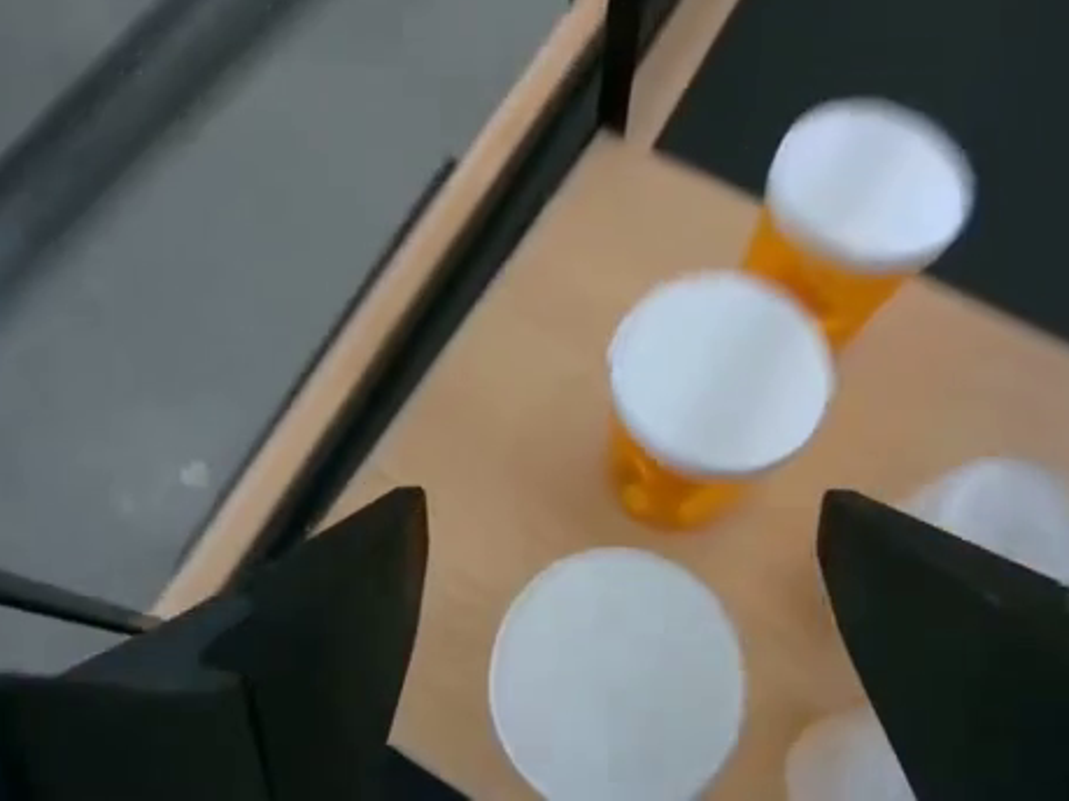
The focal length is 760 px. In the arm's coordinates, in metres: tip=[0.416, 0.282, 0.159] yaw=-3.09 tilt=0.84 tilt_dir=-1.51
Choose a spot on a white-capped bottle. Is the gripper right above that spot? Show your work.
White-capped bottle: pixel (620, 671)
Where the gripper would land: (617, 570)
Offset right in the picture: about 0.000 m
Offset up in the picture: about -0.017 m
Picture right, in the arm's axes = (cos(yaw), sin(yaw)) = (cos(-3.09), sin(-3.09)) = (-0.999, -0.052)
Picture up, in the arm's axes = (-sin(yaw), cos(yaw)) = (0.052, -0.999)
Move = offset right * picture right + offset up * picture up = 0.000 * (-0.999, -0.052) + (-0.017) * (0.052, -0.999) = (-0.001, 0.017) m
New position = tip + move = (0.416, 0.282) + (-0.001, 0.017) = (0.415, 0.299) m
Distance to move = sqrt((-0.001)^2 + 0.017^2) = 0.017 m
Lined up (within 0.02 m)? 0.017 < 0.02, so yes
